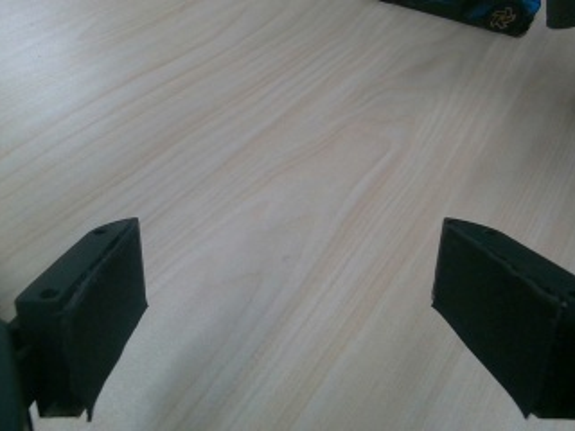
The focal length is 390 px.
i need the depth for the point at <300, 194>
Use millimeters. About 203 mm.
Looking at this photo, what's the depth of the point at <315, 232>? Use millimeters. About 192 mm.
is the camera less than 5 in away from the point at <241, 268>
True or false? False.
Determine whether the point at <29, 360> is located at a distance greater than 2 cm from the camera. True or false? True.
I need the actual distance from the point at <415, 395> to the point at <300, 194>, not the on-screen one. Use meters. About 0.103 m.
